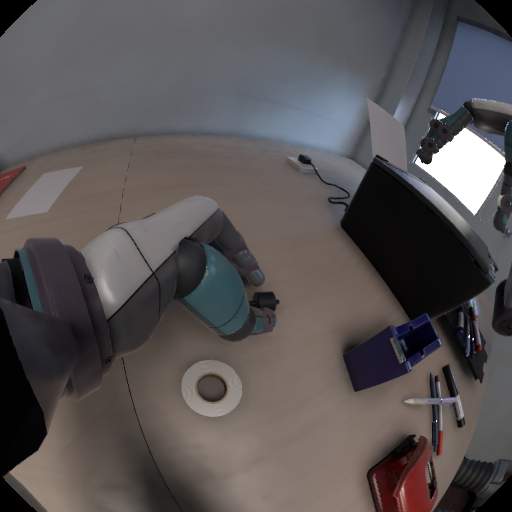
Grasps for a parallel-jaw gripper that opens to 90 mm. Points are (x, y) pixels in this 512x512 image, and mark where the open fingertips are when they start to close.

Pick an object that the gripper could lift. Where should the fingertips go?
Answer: [[175, 370], [248, 405]]

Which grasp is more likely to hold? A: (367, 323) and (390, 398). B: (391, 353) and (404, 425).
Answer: A

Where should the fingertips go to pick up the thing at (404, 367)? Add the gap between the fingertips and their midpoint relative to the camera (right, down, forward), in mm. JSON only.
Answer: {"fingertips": [[376, 331], [383, 390]], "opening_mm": 67, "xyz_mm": [125, 105, 159]}

